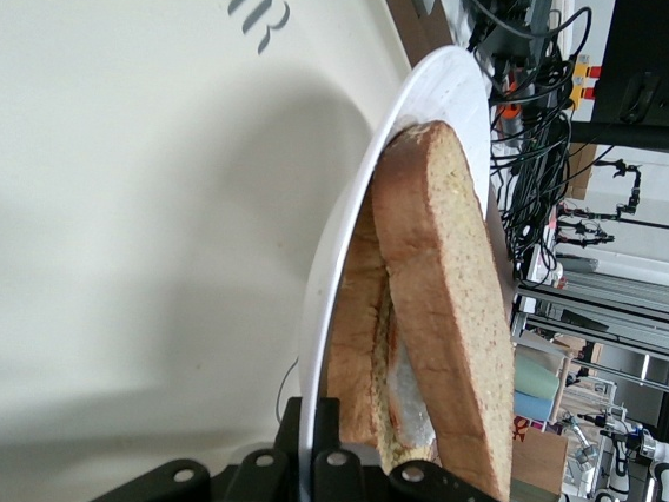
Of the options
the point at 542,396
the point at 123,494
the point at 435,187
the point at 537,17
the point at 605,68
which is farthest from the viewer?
the point at 542,396

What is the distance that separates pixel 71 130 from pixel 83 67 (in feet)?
0.06

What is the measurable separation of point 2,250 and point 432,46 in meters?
0.34

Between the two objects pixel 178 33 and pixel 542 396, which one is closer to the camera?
pixel 178 33

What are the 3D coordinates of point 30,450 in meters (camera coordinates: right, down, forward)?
(-0.096, 0.063, 0.144)

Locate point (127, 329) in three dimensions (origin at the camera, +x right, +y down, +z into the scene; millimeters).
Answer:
(-75, 29, 167)

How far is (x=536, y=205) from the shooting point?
1066 millimetres

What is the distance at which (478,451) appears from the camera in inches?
6.00

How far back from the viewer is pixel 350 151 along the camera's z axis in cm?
28.0

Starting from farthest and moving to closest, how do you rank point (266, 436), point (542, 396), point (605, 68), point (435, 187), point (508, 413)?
point (542, 396) → point (605, 68) → point (266, 436) → point (508, 413) → point (435, 187)

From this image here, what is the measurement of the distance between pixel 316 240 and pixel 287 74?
0.304ft

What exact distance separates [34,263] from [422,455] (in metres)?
0.15

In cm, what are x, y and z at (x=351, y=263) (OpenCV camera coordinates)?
(0.6, 0.5, 16.8)

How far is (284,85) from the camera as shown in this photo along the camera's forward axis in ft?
0.70

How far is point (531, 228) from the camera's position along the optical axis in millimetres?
1148

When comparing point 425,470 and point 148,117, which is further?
point 148,117

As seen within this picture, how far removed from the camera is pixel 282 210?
9.10 inches

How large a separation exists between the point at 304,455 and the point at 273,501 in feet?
0.08

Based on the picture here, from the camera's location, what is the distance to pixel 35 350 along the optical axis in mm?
139

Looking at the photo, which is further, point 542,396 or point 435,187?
point 542,396

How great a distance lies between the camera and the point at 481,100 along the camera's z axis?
22.0 cm

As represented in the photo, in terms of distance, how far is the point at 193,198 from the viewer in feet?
0.59

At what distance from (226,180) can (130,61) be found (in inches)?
2.38
